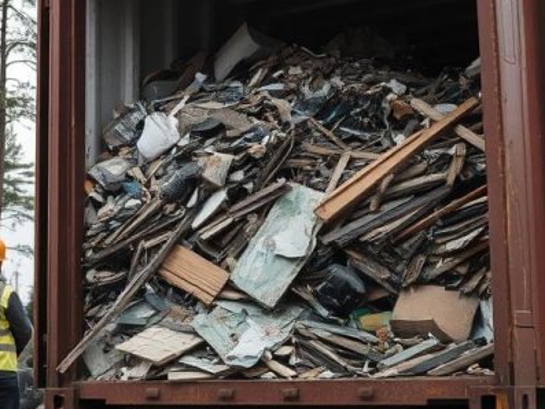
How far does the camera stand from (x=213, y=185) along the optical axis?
7.99m

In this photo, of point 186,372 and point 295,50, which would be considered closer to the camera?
point 186,372

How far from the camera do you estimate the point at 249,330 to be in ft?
24.3

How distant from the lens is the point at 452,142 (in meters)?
7.67

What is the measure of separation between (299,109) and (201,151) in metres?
0.73

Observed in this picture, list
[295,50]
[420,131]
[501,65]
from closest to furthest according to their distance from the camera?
1. [501,65]
2. [420,131]
3. [295,50]

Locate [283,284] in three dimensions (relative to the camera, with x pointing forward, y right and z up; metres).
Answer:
(7.42, 0.06, -0.46)

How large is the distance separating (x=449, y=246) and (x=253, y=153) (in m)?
1.50

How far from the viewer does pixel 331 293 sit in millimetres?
7472

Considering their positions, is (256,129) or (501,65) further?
(256,129)

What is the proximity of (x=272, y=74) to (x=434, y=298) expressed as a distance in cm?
250

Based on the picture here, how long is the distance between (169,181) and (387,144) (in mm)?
1370

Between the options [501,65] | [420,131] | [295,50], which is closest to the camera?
[501,65]

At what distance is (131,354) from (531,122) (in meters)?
2.75

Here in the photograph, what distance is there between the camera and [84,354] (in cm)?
793

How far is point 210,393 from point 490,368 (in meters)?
1.53

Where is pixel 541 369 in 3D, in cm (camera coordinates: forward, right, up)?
(651, 130, -80)

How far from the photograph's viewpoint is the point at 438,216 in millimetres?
7369

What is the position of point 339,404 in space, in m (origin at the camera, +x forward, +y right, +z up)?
(6.90, 0.35, -1.05)

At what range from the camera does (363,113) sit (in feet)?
27.8

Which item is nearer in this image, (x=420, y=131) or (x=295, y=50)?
(x=420, y=131)

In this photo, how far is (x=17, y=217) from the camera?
36.6 m

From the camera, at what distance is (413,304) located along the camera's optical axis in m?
7.29
